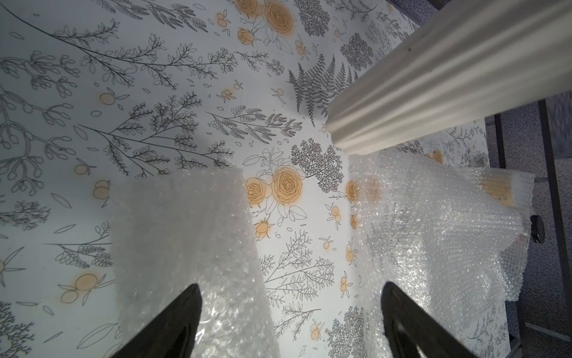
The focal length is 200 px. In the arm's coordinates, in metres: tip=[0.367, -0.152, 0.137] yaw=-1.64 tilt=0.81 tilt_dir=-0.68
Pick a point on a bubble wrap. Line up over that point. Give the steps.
Bubble wrap: at (183, 239)
Going straight down, the gripper lands at: (250, 267)
Gap right in the image: about -0.044 m
Gap up in the image: about 0.021 m
Image right, in the arm's axes = (cos(yaw), sin(yaw)) = (cos(-1.64), sin(-1.64)) = (-0.069, -0.998)
Image up, in the arm's axes = (-sin(yaw), cos(yaw)) = (0.998, -0.069)
Move = gap right * image right + gap up * image up = -0.044 * (-0.069, -0.998) + 0.021 * (0.998, -0.069) = (0.024, 0.042) m
Target = tip + move = (0.367, -0.152) + (0.024, 0.042) = (0.391, -0.110) m
Length of the move = sqrt(0.024^2 + 0.042^2) = 0.048 m
Lined up before moving (within 0.02 m)? 0.048 >= 0.02, so no
